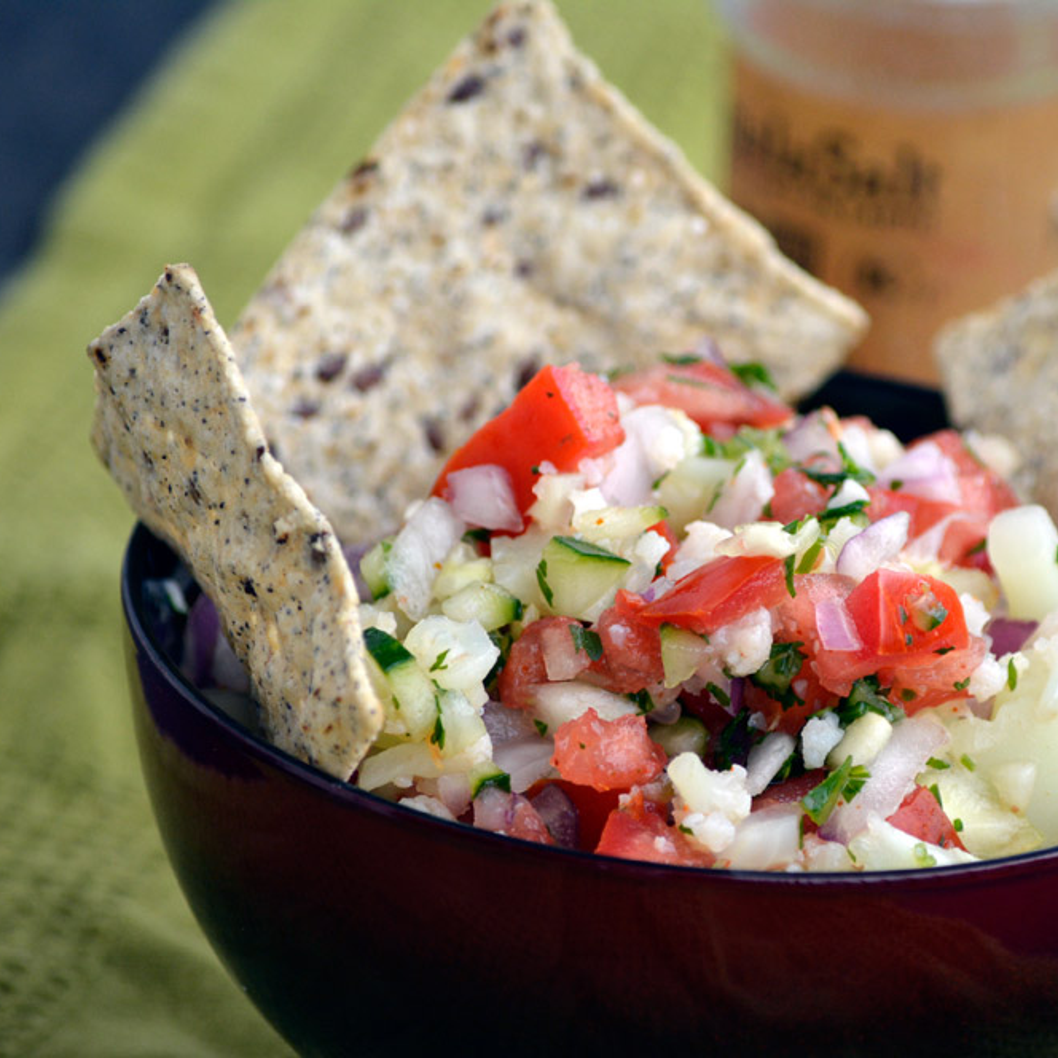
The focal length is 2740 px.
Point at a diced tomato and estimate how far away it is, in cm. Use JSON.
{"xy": [542, 431], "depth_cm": 29.6}
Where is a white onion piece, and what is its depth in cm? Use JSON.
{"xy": [889, 776], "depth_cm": 26.7}
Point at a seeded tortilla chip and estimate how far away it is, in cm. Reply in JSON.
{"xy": [236, 518], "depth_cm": 26.9}
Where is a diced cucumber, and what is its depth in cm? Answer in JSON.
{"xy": [1030, 561], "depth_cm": 29.8}
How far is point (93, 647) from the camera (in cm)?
38.9
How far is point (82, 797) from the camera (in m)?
0.363
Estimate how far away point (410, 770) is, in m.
0.269
